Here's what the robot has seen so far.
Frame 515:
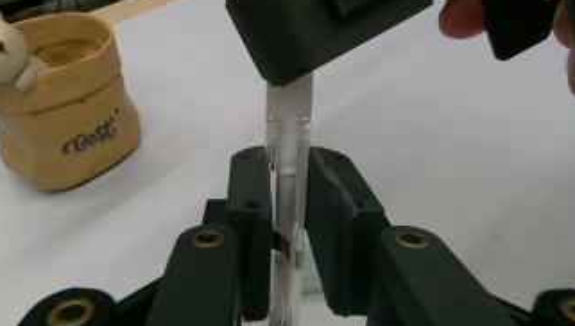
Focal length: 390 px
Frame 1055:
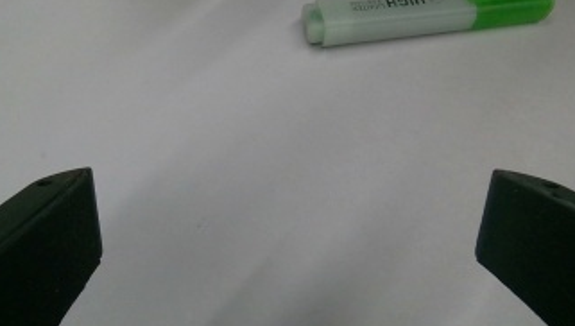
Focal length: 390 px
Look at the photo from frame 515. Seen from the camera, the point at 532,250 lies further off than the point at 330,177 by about 5.0 in.
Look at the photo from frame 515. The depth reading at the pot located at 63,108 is 7.8 in.
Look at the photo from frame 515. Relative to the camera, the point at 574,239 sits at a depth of 8.8 in.
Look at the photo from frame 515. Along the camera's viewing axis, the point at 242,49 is 14.1 in out.
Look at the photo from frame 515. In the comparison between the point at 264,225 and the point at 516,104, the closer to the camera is the point at 264,225.
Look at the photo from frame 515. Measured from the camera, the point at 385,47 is 14.5 in away.
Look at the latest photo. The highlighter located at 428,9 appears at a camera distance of 7.8 in.
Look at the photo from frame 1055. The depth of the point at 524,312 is 5.6 in.
